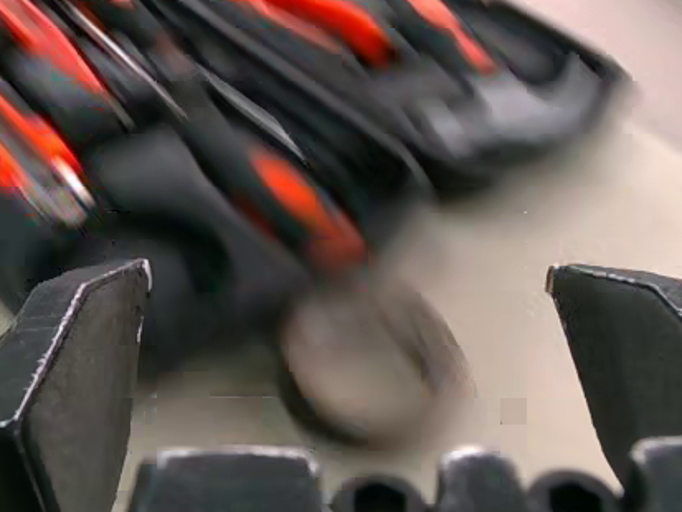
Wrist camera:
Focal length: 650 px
As the crow flies, the tape roll near [365, 349] to the point at [587, 61] is 217 millimetres.
In this image, the depth of the tape roll near [365, 349] is roughly 204 millimetres.
In the real scene, the point at [509, 501] and the point at [7, 388] are separated by 47 millimetres, point to point.
Between the point at [61, 455] and the point at [587, 61], the nearer to the camera turns out to be the point at [61, 455].
Measured from the camera, the point at [509, 501] is 49 millimetres away.
The point at [387, 491] is at a depth of 53 millimetres.
The straight-line distance between the point at [61, 455] and the point at [387, 491] is 34 millimetres.
